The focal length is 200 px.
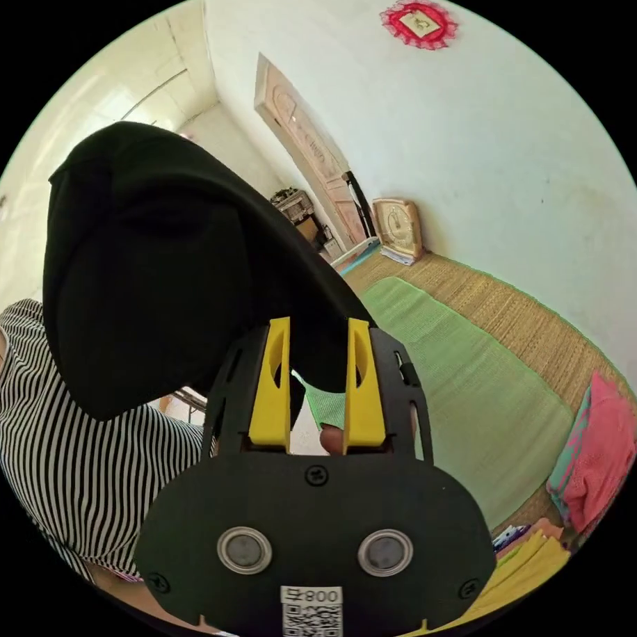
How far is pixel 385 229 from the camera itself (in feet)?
3.462

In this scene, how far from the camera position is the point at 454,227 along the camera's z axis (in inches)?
25.37

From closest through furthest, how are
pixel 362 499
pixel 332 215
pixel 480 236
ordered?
1. pixel 362 499
2. pixel 480 236
3. pixel 332 215

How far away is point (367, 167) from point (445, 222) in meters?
0.525

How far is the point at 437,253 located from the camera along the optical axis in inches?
33.66

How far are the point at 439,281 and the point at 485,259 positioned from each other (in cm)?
21.9

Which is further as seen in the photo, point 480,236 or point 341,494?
point 480,236

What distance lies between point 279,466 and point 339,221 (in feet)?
7.649

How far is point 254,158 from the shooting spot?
2.347 meters

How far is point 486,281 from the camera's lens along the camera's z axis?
59.0 cm

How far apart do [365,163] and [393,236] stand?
1.458 ft

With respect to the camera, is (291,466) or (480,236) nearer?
(291,466)

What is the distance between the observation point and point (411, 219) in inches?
30.92

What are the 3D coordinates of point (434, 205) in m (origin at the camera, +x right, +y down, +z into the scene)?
(0.490, -0.482, 0.668)

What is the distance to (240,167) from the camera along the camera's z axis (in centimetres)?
235.1

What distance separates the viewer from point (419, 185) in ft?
2.157

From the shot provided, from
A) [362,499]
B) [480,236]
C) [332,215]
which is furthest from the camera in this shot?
[332,215]

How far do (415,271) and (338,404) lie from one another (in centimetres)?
70.9

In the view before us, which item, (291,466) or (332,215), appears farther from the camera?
(332,215)

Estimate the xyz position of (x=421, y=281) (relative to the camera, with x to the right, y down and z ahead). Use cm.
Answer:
(46.5, -16.7, 80.5)

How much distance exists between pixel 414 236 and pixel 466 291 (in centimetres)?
36.6

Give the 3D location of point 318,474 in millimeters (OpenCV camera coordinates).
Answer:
(0, 44, 45)

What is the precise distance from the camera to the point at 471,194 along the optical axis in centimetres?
46.4
